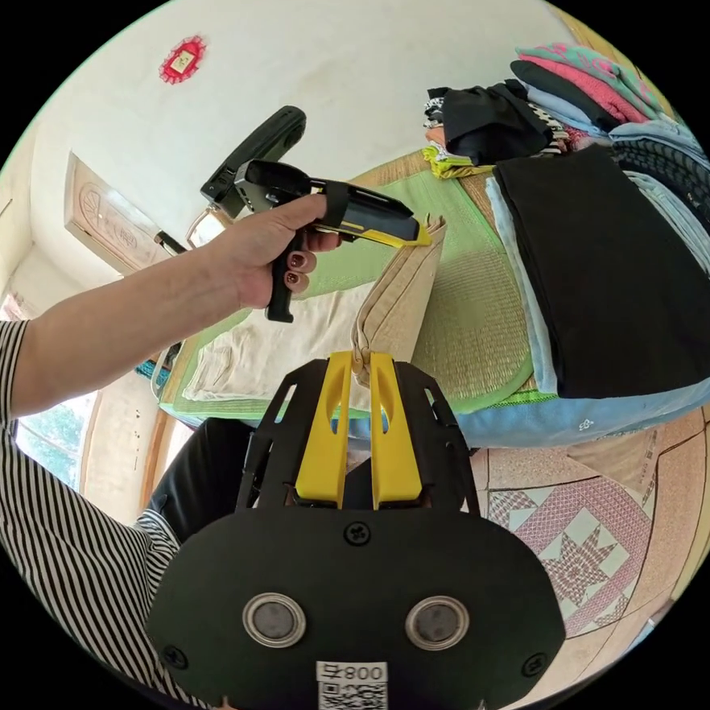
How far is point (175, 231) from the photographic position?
0.996m

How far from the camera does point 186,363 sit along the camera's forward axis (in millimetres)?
816

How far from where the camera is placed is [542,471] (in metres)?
0.467

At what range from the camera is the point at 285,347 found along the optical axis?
42.2 centimetres

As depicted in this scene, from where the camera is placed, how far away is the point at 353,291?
394 mm

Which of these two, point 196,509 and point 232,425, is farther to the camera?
point 232,425

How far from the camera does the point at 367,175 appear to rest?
0.748 m

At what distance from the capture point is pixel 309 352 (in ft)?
1.229

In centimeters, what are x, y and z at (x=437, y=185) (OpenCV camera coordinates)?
(20.8, -43.3, 46.0)

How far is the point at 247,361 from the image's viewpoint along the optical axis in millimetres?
478

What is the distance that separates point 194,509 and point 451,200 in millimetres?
786

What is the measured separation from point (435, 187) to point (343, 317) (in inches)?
17.07

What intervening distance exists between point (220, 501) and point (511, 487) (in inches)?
29.42

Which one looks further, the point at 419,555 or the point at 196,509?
the point at 196,509

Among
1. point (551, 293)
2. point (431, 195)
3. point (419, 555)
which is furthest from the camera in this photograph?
point (431, 195)

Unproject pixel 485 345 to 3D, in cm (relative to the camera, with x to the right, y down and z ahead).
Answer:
(14.6, -1.1, 22.7)

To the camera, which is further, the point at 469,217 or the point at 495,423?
the point at 469,217

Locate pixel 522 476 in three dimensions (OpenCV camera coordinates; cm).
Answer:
(49.5, 35.6, 49.4)

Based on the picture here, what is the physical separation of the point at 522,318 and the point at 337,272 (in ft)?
1.229

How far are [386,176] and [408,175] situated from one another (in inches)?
3.91

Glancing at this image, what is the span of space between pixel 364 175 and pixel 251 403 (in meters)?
0.938

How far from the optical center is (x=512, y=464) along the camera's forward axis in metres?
0.528

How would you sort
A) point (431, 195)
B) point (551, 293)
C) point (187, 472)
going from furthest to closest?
1. point (431, 195)
2. point (187, 472)
3. point (551, 293)
